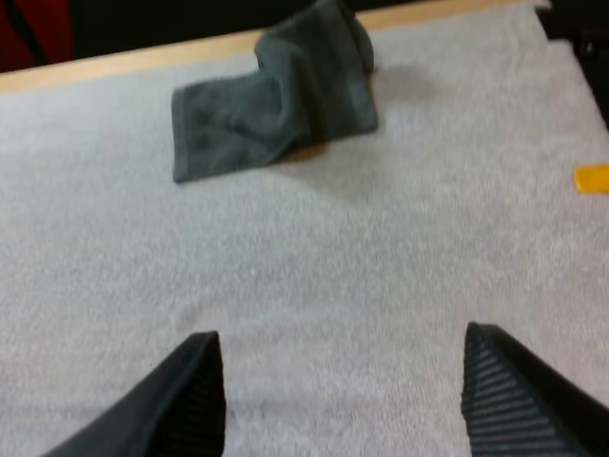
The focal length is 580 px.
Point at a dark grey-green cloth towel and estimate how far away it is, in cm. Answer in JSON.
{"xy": [307, 95], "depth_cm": 54.4}
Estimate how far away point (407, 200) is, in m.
0.47
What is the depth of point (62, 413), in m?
0.40
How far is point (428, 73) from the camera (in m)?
0.58
